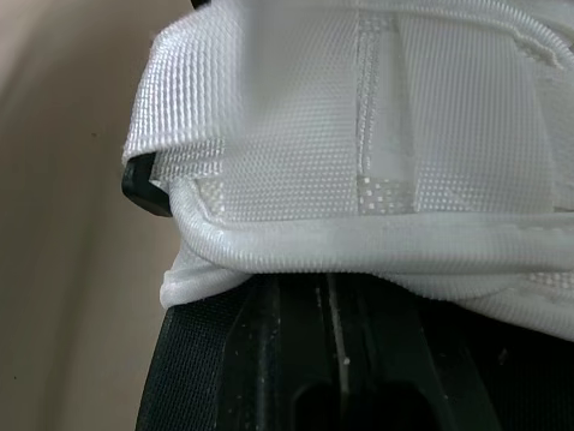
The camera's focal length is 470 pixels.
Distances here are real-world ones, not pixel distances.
Compute the norm of the vector from pixel (483, 190) to pixel (494, 114).
0.4 in
whats closer to the camera pixel (12, 297) or pixel (496, 215)
[A] pixel (12, 297)
[B] pixel (496, 215)
[B] pixel (496, 215)
depth of pixel (513, 58)
[A] 2.7 in
[B] 1.3 in
[A] 2.7 in
Camera-to-pixel (494, 114) range?
[A] 2.5 in
[B] 3.8 in
[A] 2.5 in
